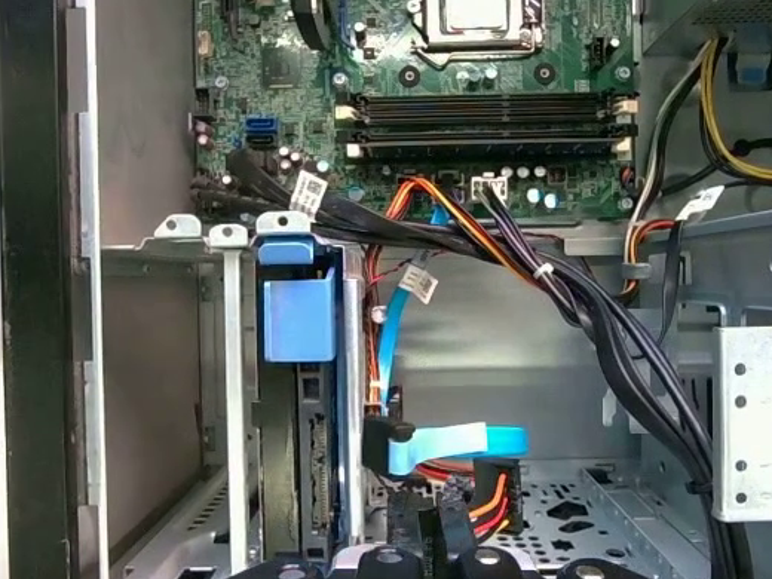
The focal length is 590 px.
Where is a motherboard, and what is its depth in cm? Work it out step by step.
Position in the image: (377, 55)
Edge pixels: (196, 73), (634, 73)
Size in the image = 634 - 196 = 438 px
Real size ≈ 24.4 cm
Depth = focal length * real size / size in the image = 590 * 24.4 / 438 = 32.9 cm
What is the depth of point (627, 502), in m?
0.304
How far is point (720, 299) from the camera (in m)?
0.242
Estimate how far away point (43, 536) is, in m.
0.174
